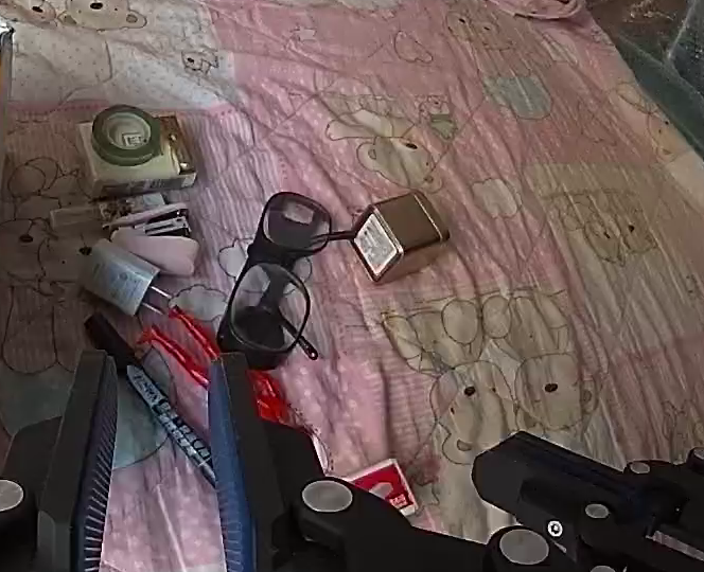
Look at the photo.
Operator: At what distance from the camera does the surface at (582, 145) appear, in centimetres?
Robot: 72.0 centimetres or so.
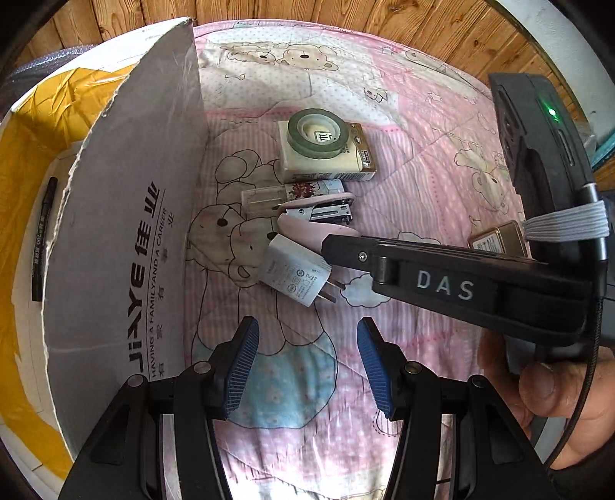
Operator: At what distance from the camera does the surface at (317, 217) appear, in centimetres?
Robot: 18.1 centimetres or so.
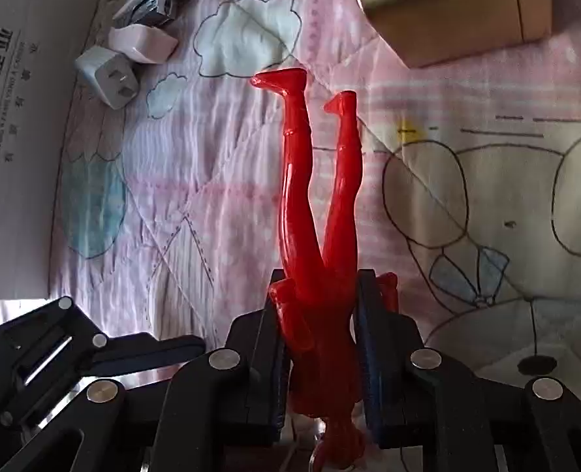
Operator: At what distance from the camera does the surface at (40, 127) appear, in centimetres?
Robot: 26.1 centimetres or so.
